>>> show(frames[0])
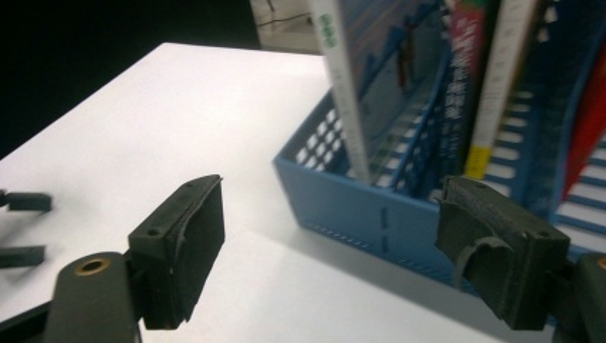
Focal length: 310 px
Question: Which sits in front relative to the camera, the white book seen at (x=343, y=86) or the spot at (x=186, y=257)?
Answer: The spot at (x=186, y=257).

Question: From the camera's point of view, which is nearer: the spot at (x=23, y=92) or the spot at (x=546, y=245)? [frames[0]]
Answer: The spot at (x=546, y=245).

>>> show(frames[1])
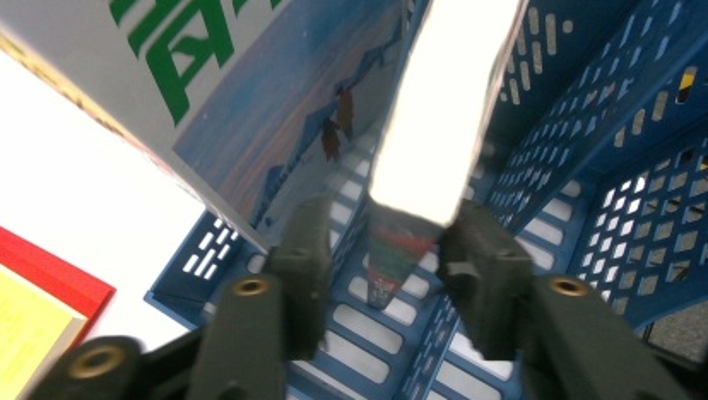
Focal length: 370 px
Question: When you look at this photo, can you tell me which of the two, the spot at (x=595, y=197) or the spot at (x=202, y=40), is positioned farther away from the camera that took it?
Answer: The spot at (x=595, y=197).

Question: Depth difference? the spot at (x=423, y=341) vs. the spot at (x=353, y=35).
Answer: 2.3 inches.

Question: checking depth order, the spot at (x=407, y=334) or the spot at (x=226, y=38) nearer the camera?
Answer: The spot at (x=226, y=38).

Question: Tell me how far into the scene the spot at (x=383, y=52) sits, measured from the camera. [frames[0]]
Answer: 9.7 inches.

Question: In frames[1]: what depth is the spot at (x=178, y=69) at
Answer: 4.7 inches.

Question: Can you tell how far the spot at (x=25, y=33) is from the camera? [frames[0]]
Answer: 31.0 inches.

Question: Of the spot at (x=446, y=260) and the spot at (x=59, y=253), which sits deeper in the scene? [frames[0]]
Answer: The spot at (x=59, y=253).

